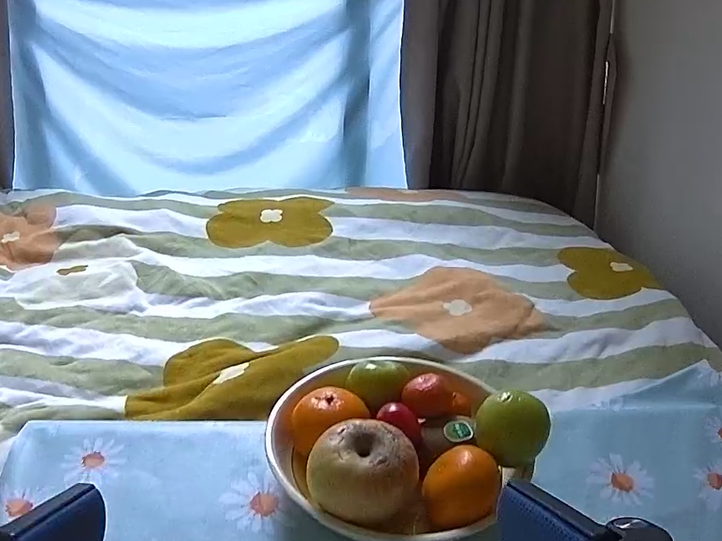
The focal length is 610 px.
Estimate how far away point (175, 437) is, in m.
0.493
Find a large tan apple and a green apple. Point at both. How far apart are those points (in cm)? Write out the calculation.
Large tan apple: at (362, 470), depth ≈ 37.2 cm
Green apple: at (513, 428), depth ≈ 40.1 cm
Gap in the image plane ≈ 11.1 cm
Depth gap = 40.1 − 37.2 = 2.9 cm
Distance = √(gap in the image plane² + depth gap²) = √(11.1² + 2.9²) = 11.5 cm
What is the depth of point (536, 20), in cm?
133.6
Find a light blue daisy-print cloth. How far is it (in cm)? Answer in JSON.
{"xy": [194, 503], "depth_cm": 43.4}
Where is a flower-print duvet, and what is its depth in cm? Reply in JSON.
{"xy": [145, 281], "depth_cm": 108.5}
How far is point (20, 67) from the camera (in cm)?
147.1
